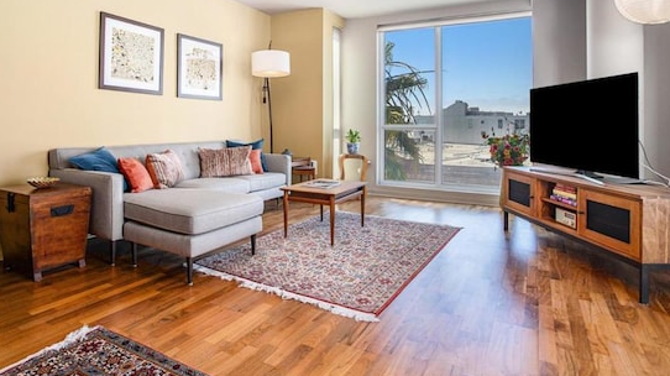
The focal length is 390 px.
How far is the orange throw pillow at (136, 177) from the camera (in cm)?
329.5
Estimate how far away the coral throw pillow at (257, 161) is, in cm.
464.8
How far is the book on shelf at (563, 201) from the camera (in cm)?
300.5
